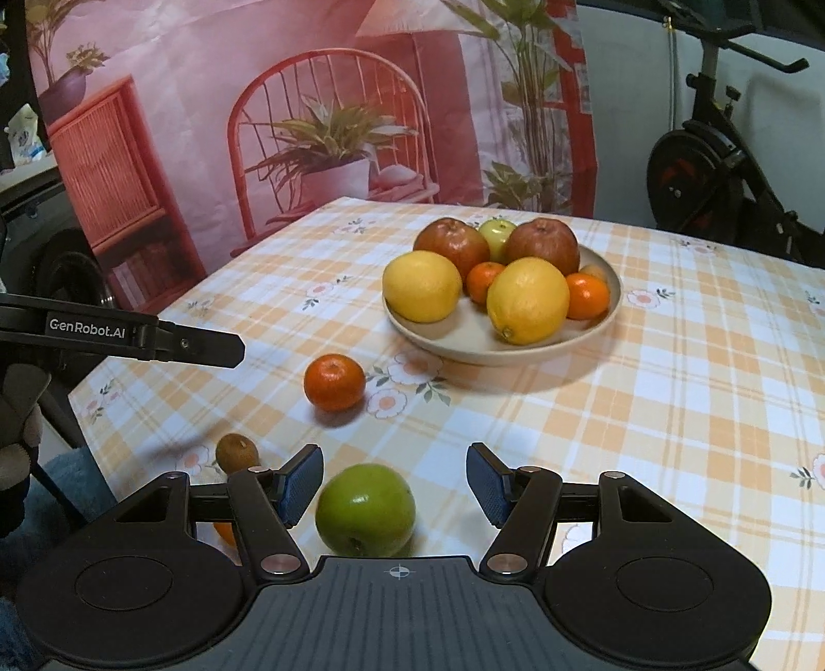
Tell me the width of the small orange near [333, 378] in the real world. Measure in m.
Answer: About 0.040 meters.
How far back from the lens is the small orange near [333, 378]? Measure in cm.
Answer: About 23.9 centimeters.
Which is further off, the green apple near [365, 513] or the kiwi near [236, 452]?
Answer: The kiwi.
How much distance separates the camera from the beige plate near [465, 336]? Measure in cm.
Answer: About 28.6 centimeters.
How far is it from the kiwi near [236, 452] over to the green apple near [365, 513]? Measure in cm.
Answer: About 12.2 centimeters.
